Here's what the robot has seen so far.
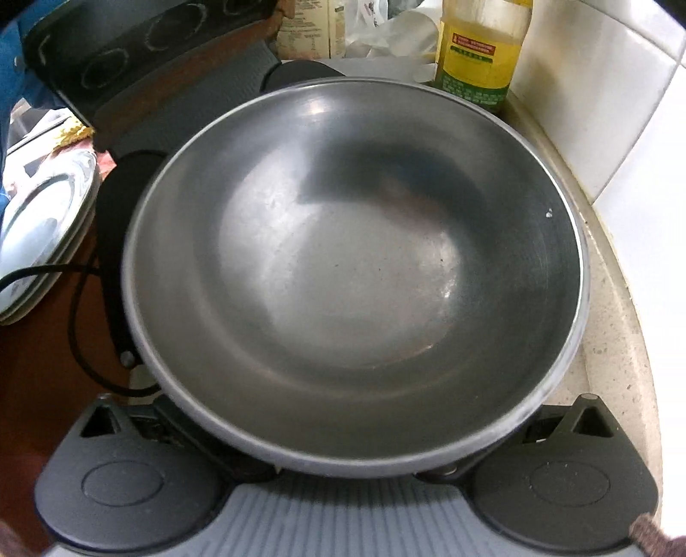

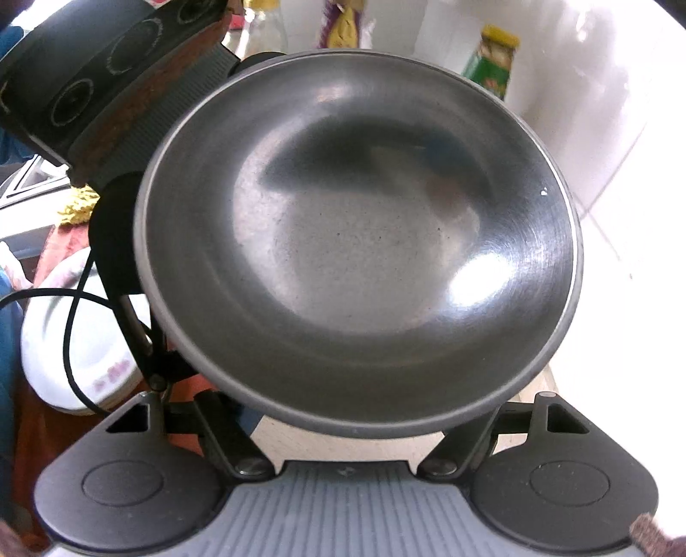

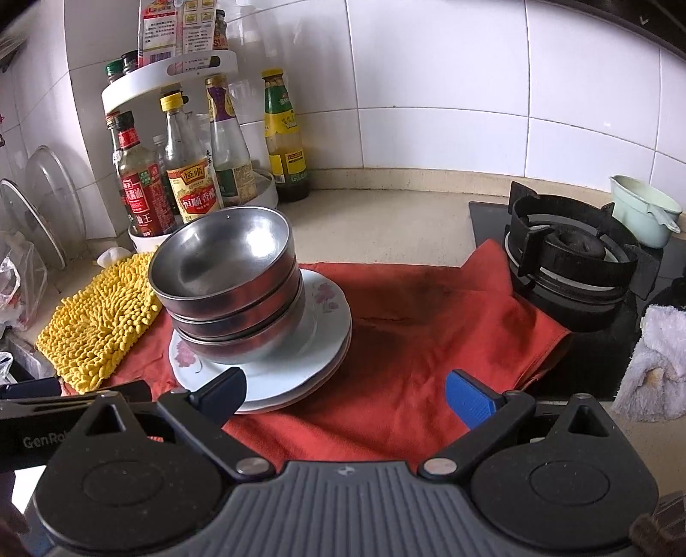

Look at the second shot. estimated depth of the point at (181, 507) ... 1.6 inches
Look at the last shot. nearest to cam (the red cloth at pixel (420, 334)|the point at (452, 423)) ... the point at (452, 423)
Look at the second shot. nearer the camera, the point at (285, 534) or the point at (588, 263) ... the point at (285, 534)
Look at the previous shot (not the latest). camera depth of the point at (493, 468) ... 2.1 inches
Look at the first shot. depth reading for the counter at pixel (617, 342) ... 4.4 inches
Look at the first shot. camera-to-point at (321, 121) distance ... 3.6 inches
